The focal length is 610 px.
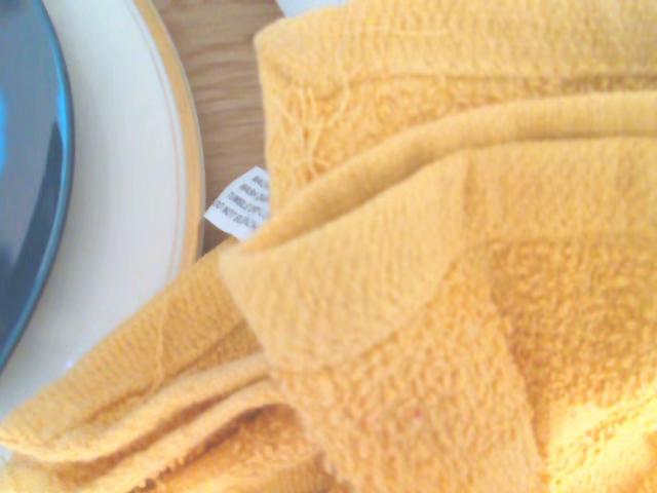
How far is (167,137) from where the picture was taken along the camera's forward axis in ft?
0.562

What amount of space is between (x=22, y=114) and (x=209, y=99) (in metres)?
0.050

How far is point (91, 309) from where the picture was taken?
16.0cm

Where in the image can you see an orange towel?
[462, 307]

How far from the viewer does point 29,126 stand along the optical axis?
16.7 centimetres

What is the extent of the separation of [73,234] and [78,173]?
0.057 ft

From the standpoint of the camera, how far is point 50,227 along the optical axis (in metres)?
0.161

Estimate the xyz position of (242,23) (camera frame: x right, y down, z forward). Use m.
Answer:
(-0.029, -0.070, 0.190)

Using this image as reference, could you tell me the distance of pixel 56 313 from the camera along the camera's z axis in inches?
6.27

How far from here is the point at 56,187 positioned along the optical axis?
0.164m

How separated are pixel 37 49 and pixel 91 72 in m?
0.015

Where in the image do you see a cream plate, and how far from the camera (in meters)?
(123, 205), 0.167 meters

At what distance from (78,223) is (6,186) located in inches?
0.81

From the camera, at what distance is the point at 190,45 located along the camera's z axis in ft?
0.609

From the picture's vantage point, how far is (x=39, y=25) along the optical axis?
0.563 feet

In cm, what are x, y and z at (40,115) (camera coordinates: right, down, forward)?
(-8.0, -3.6, 16.8)
